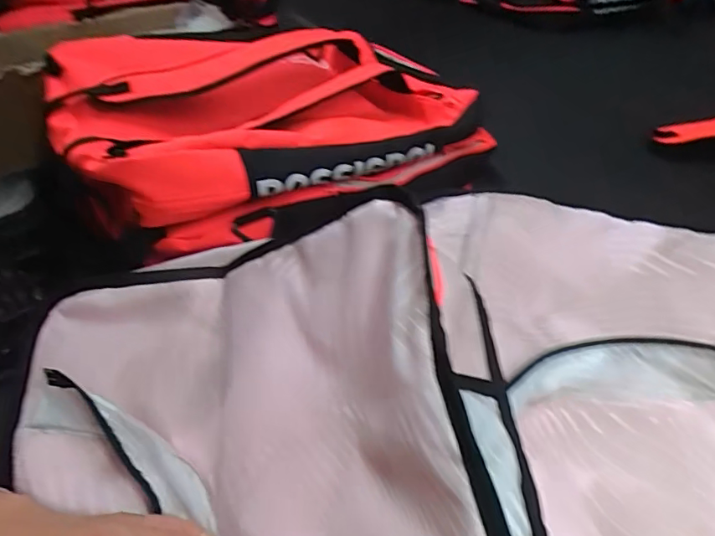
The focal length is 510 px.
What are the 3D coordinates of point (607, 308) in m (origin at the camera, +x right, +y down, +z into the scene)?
(0.221, 0.036, 0.449)

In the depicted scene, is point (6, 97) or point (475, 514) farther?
point (6, 97)

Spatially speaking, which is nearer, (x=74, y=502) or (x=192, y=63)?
(x=74, y=502)

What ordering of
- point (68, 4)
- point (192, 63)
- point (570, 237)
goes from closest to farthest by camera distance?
point (570, 237) → point (192, 63) → point (68, 4)

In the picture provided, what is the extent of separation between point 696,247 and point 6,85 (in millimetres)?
830

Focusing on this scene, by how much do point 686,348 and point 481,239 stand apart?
190mm

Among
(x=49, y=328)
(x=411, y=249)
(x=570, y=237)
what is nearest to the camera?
(x=411, y=249)

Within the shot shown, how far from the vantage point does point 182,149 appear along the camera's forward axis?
478 millimetres

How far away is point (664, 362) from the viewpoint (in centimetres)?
41.1

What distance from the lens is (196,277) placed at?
1.450 feet

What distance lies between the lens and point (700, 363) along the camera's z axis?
410mm

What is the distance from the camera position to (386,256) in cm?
34.1

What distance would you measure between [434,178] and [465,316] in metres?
0.30

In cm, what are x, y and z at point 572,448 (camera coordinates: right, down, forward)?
(15.7, 13.2, 37.1)

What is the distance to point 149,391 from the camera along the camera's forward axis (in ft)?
1.33

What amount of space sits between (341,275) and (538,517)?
7.87 inches

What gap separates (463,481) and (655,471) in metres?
0.19

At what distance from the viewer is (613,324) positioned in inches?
17.45

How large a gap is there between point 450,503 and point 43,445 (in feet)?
1.01

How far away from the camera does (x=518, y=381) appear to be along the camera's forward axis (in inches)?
14.80

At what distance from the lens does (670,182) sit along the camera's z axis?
2.783 ft

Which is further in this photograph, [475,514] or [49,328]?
[49,328]

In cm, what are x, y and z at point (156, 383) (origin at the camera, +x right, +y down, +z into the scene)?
(-16.2, 9.3, 40.9)
